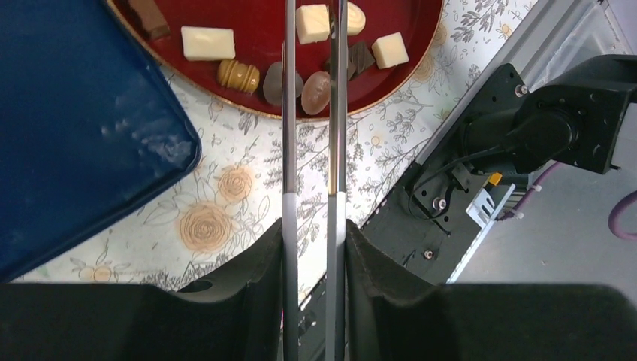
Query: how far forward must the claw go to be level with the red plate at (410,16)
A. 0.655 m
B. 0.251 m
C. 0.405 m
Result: B. 0.251 m
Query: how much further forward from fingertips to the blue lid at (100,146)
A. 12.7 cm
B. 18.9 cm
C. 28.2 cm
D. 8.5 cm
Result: D. 8.5 cm
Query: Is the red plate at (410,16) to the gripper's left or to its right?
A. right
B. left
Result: A. right
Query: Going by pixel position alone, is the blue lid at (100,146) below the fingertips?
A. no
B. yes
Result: A. no
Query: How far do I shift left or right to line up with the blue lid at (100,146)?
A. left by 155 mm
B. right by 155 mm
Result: A. left by 155 mm
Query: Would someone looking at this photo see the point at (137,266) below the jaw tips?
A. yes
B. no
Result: A. yes
